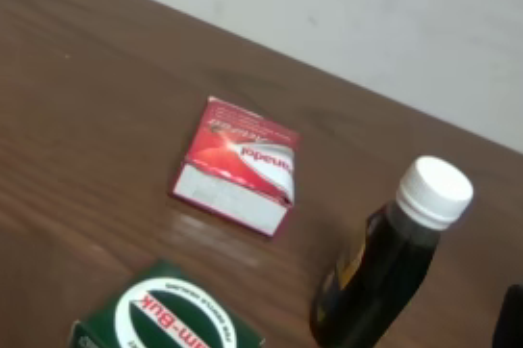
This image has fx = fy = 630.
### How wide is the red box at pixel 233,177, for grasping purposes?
It's about 65 millimeters across.

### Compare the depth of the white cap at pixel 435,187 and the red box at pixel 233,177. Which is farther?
It's the red box.

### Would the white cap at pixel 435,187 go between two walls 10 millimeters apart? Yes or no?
no

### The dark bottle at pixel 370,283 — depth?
About 299 millimeters from the camera.

